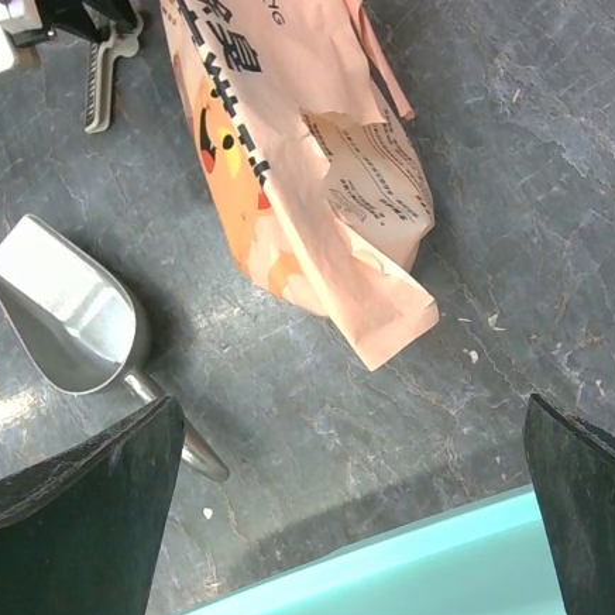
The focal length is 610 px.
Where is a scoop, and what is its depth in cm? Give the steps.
Location: (78, 320)
Opposite edges: (35, 363), (117, 281)
Apparent span = sqrt((117 - 35)**2 + (363 - 281)**2) = 116 px
True span ~ 7.6 cm
Depth = focal length * true span / apparent span = 610 * 7.6 / 116 = 40.0 cm
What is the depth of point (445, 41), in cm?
39.8
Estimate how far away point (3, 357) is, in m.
0.450
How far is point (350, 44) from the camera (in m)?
0.306
